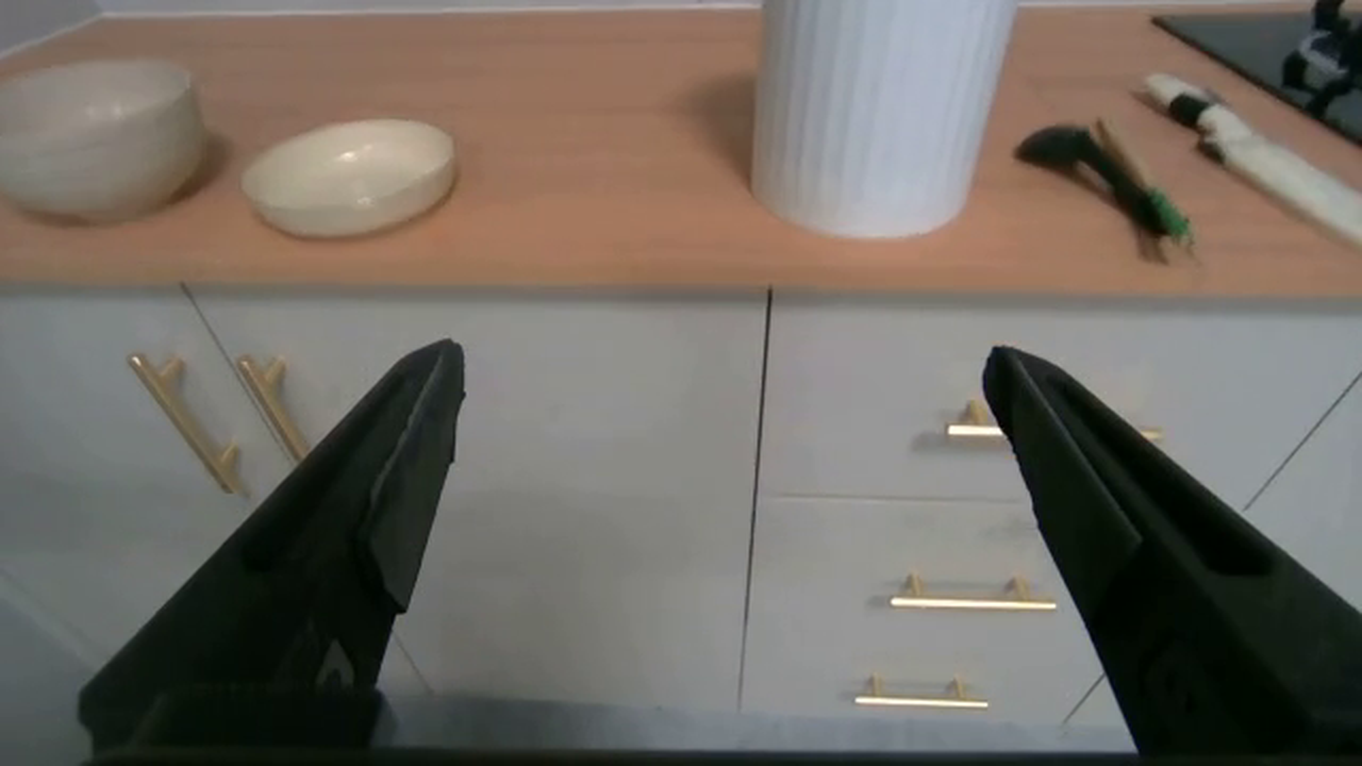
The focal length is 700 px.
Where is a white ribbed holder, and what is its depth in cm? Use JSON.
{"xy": [882, 107], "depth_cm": 38.9}
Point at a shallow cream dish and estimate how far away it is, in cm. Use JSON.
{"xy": [350, 175], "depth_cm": 49.2}
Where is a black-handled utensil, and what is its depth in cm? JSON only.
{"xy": [1103, 175], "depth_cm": 45.6}
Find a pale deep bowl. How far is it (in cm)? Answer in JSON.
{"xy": [96, 139], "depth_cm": 43.5}
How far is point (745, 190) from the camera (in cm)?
48.4
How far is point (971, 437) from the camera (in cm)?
54.2
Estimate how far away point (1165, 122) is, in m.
0.544
